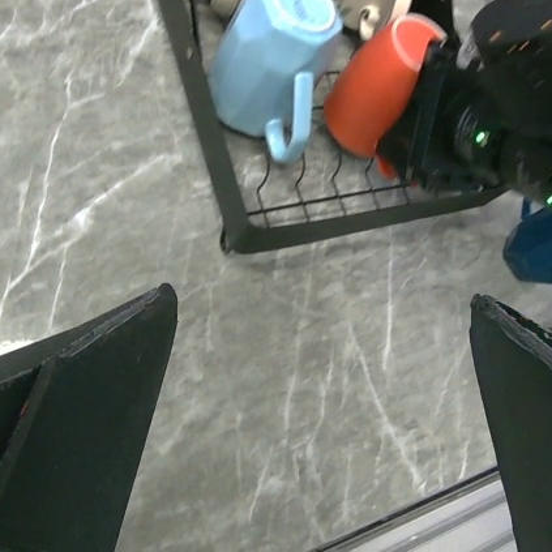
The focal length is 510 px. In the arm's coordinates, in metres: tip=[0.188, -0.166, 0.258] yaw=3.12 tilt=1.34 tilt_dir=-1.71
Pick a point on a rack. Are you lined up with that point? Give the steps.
Rack: pixel (332, 193)
Where the gripper would land if lowered vertically: (169, 399)
Error right in the image ~ 0.116 m
Error up in the image ~ 0.190 m
Image right, in the arm's axes = (cos(yaw), sin(yaw)) = (cos(3.12), sin(3.12)) = (-1.000, 0.022)
Image up, in the arm's axes = (-sin(yaw), cos(yaw)) = (-0.022, -1.000)
Move = error right * image right + error up * image up = 0.116 * (-1.000, 0.022) + 0.190 * (-0.022, -1.000) = (-0.120, -0.187) m
Goal = tip + move = (0.188, -0.166) + (-0.120, -0.187) = (0.068, -0.353) m
Distance to move = sqrt((-0.120)**2 + (-0.187)**2) = 0.222 m
Lined up (within 0.02 m)? 0.222 >= 0.02, so no
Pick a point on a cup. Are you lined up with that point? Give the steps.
Cup: pixel (372, 92)
Where the gripper would land if lowered vertically: (169, 399)
Error right in the image ~ 0.103 m
Error up in the image ~ 0.231 m
Image right, in the arm's axes = (cos(yaw), sin(yaw)) = (cos(3.12), sin(3.12)) = (-1.000, 0.022)
Image up, in the arm's axes = (-sin(yaw), cos(yaw)) = (-0.022, -1.000)
Move = error right * image right + error up * image up = 0.103 * (-1.000, 0.022) + 0.231 * (-0.022, -1.000) = (-0.108, -0.229) m
Goal = tip + move = (0.188, -0.166) + (-0.108, -0.229) = (0.080, -0.395) m
Distance to move = sqrt((-0.108)**2 + (-0.229)**2) = 0.253 m
Lined up (within 0.02 m)? 0.253 >= 0.02, so no
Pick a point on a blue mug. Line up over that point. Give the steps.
Blue mug: pixel (276, 50)
Where the gripper would land if lowered vertically: (169, 399)
Error right in the image ~ 0.016 m
Error up in the image ~ 0.218 m
Image right, in the arm's axes = (cos(yaw), sin(yaw)) = (cos(3.12), sin(3.12)) = (-1.000, 0.022)
Image up, in the arm's axes = (-sin(yaw), cos(yaw)) = (-0.022, -1.000)
Move = error right * image right + error up * image up = 0.016 * (-1.000, 0.022) + 0.218 * (-0.022, -1.000) = (-0.021, -0.218) m
Goal = tip + move = (0.188, -0.166) + (-0.021, -0.218) = (0.167, -0.384) m
Distance to move = sqrt((-0.021)**2 + (-0.218)**2) = 0.219 m
Lined up before the move (within 0.02 m)? 0.219 >= 0.02, so no
